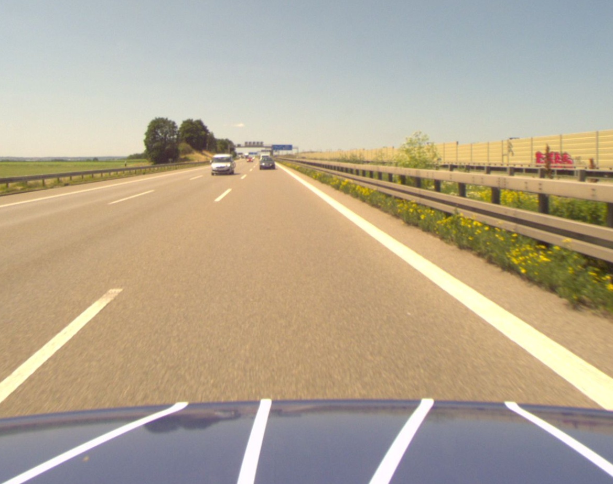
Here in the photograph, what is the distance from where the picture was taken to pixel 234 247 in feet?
28.7

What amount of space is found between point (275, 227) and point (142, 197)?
415 inches

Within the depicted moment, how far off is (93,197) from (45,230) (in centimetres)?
956

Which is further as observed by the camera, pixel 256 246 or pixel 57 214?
pixel 57 214

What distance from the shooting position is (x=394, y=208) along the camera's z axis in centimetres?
1161

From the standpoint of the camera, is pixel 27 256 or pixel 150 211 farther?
pixel 150 211

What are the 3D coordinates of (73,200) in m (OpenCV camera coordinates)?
(-9.76, -1.69, 19.03)

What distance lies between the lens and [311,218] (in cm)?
1242

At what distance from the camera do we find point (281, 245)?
351 inches

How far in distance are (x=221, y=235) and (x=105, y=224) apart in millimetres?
3664

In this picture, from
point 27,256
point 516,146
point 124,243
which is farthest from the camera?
point 516,146

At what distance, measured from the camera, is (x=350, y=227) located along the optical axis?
36.2ft

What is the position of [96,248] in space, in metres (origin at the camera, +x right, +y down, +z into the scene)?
(-4.08, 0.11, 8.99)

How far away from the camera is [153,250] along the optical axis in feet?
28.7

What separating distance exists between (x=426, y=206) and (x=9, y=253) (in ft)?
26.7

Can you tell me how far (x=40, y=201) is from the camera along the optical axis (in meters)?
18.5

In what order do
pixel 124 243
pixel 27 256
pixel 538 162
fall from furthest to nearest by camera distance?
pixel 538 162 → pixel 124 243 → pixel 27 256

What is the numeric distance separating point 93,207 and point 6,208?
3.26 m

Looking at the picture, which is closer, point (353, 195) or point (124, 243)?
point (124, 243)

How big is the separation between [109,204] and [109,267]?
413 inches

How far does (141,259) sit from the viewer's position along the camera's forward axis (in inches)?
314

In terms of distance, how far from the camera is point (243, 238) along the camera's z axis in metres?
9.75

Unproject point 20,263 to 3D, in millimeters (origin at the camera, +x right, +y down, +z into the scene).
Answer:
(-4821, 365, 7781)
